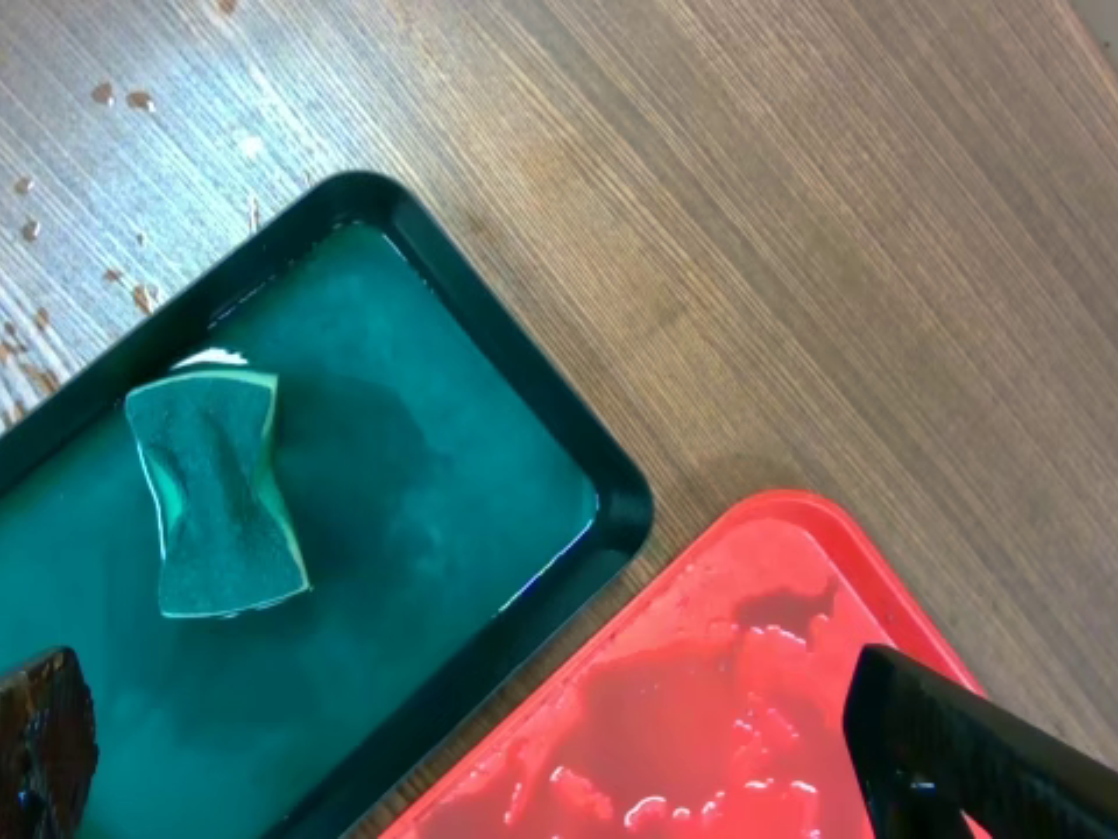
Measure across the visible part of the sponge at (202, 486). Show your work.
Physical size ~ 4.4 cm
Edge pixels: (151, 496), (273, 474)
Apparent size = sqrt((273 - 151)**2 + (496 - 474)**2) = 124 px
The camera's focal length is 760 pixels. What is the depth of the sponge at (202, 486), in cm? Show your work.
Depth = focal length * physical size / apparent size = 760 * 4.4 / 124 = 27.0 cm
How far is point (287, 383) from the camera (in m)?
0.311
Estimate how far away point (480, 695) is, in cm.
31.1
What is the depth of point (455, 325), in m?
0.325
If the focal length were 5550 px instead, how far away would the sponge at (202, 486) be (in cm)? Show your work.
Depth = focal length * physical size / apparent size = 5550 * 4.4 / 124 = 196.9 cm
